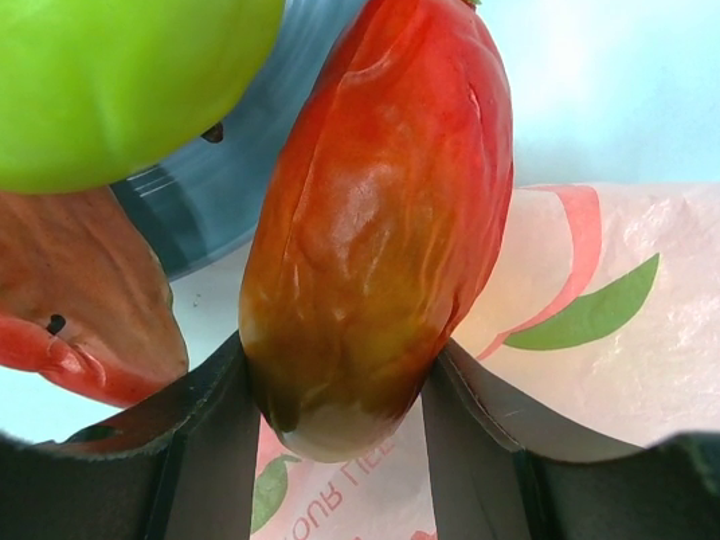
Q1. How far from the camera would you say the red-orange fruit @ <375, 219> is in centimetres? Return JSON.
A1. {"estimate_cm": 9.8}

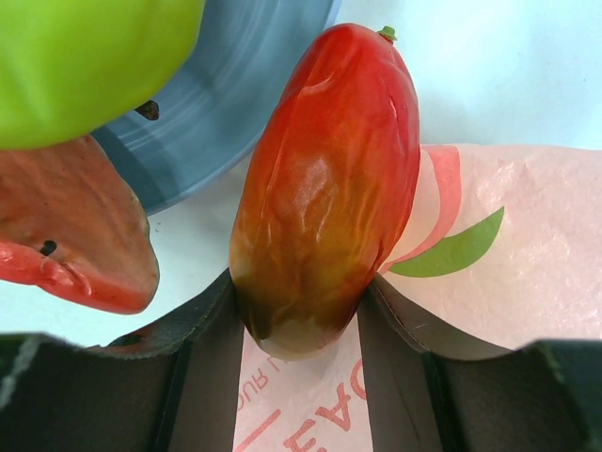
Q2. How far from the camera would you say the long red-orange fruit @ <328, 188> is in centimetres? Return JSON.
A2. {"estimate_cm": 10.9}

